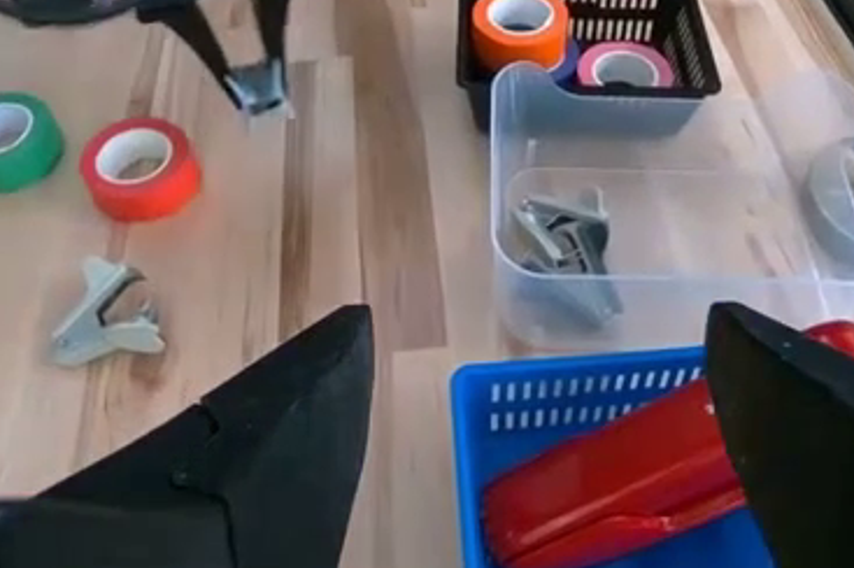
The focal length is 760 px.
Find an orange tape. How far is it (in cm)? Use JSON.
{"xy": [520, 15], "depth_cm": 50.7}
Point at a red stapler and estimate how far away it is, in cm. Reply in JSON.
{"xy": [634, 483], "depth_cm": 27.3}
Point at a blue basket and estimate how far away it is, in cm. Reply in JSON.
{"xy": [524, 403], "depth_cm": 34.2}
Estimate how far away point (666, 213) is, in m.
0.454
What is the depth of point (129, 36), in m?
0.539
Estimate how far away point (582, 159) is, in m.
0.475
